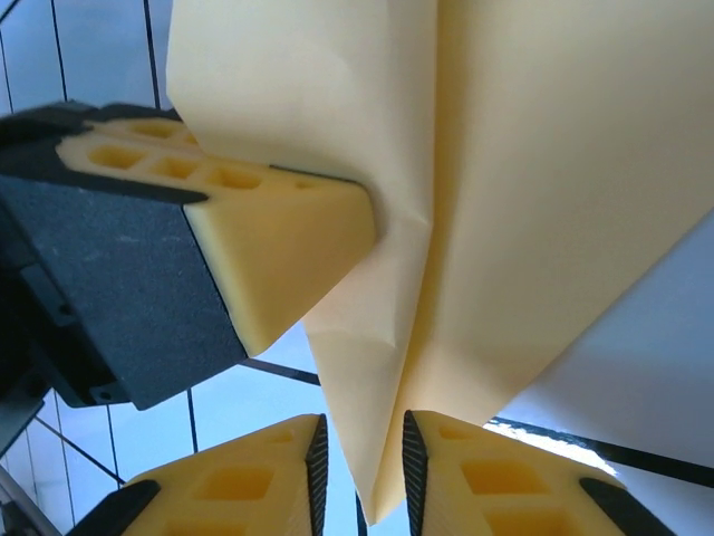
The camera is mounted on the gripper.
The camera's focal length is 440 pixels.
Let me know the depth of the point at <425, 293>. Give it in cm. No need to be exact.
~12 cm
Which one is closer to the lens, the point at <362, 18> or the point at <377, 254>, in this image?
the point at <362, 18>
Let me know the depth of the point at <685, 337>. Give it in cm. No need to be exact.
~8 cm
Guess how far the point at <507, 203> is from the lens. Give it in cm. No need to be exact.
~10 cm
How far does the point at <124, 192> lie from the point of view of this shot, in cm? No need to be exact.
~7 cm
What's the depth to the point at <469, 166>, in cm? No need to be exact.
~10 cm
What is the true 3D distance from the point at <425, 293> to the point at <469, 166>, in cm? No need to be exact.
~3 cm
